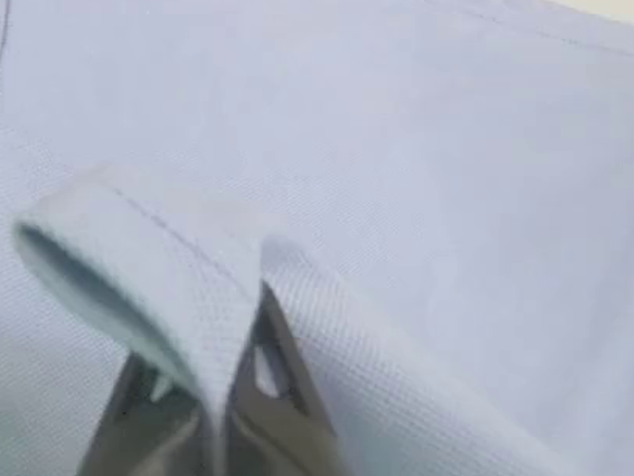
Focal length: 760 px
* **front-most of the spot at <494, 218>, the spot at <145, 35>:** the spot at <145, 35>
* **closer to camera (the spot at <459, 343> vs the spot at <72, 402>):** the spot at <72, 402>
* **the spot at <527, 115> z distance from camera:** 32 centimetres
* **the spot at <527, 115> ↔ the spot at <381, 238> distance:** 11 centimetres
* **the spot at <381, 238> distance to camera:** 24 centimetres
* **distance from camera to the spot at <473, 39>:** 33 centimetres
* **spatial distance the spot at <473, 39> to the spot at <459, 343>:** 14 centimetres
